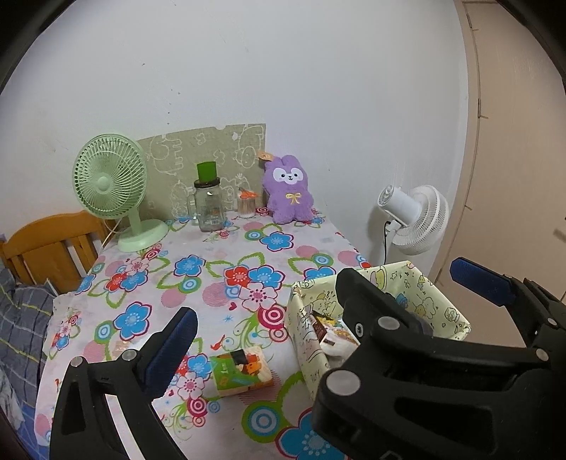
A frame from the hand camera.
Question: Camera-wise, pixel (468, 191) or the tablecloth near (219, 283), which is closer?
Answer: the tablecloth near (219, 283)

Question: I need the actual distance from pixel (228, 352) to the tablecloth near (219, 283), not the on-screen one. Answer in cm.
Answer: 15.5 cm

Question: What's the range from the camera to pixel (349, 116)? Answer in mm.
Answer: 641 mm

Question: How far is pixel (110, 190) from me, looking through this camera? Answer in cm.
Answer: 36.1 cm

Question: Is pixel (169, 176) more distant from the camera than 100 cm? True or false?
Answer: false

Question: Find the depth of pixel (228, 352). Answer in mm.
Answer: 277 mm

